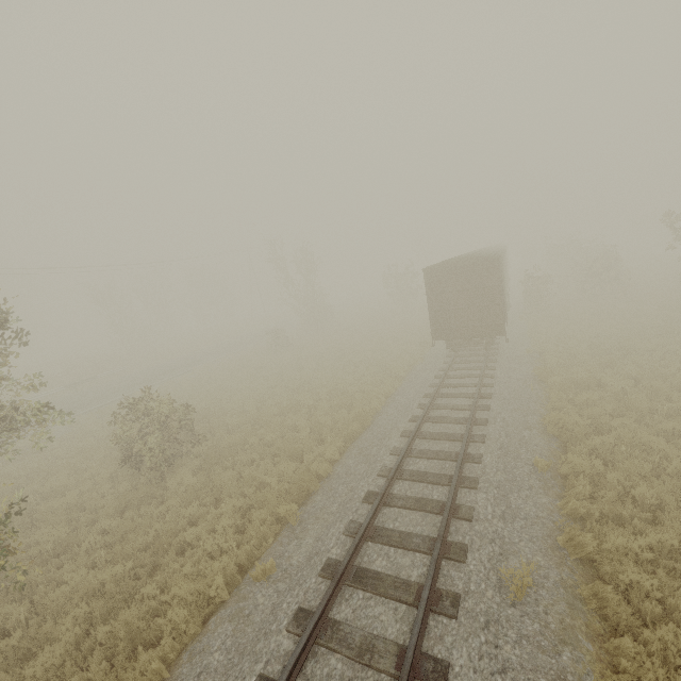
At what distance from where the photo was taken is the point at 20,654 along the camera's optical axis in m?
6.51

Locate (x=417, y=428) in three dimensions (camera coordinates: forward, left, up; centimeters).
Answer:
(1077, -244, -278)

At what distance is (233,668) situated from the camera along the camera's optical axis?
522 centimetres

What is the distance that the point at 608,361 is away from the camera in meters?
14.3

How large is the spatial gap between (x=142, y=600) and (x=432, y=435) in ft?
27.0

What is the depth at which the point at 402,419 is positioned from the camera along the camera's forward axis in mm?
12031

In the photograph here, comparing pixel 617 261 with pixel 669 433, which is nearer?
pixel 669 433

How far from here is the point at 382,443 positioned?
35.9ft

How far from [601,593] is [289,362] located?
2123 cm

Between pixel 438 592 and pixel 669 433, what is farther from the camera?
pixel 669 433

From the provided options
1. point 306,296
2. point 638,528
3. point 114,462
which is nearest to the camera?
point 638,528

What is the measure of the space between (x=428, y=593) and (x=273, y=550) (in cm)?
353

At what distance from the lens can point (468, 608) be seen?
5340mm

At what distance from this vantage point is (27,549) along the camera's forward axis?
948 centimetres

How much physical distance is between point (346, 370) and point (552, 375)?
10.2 m

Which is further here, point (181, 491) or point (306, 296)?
point (306, 296)

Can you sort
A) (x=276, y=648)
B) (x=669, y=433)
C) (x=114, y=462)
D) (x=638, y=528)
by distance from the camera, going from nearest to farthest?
(x=276, y=648) < (x=638, y=528) < (x=669, y=433) < (x=114, y=462)

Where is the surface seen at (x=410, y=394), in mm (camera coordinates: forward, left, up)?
(14469, -2962, -2283)

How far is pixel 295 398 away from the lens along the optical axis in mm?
16812

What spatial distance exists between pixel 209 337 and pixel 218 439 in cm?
3274

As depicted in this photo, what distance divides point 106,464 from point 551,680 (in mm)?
15094

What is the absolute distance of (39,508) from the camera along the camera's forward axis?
35.6 ft
